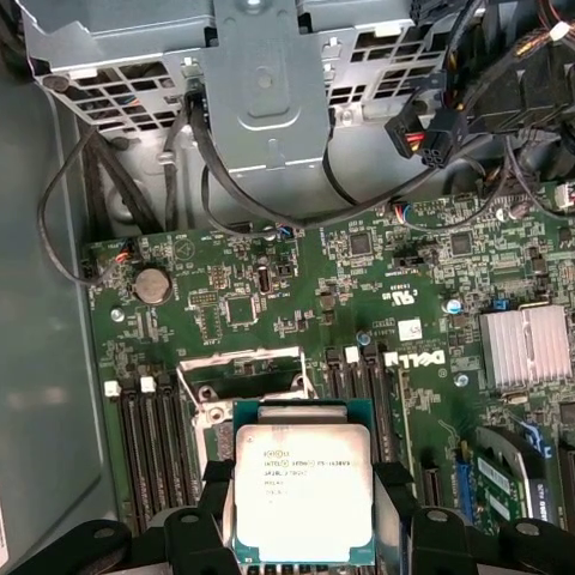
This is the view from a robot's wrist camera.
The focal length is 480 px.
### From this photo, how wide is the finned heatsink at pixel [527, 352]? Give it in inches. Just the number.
1.9

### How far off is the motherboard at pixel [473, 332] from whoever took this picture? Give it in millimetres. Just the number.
275

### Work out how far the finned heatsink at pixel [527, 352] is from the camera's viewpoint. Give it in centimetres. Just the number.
26.5

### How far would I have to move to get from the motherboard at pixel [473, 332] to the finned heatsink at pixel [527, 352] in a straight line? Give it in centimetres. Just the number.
3.0

